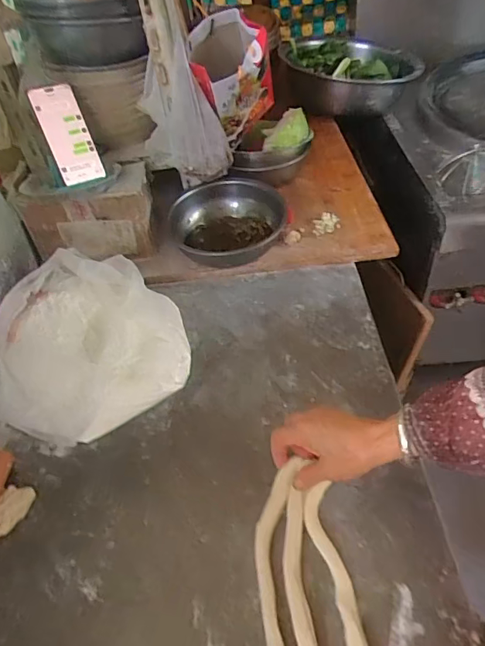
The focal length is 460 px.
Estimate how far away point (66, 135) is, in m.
0.764
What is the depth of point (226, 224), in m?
0.803
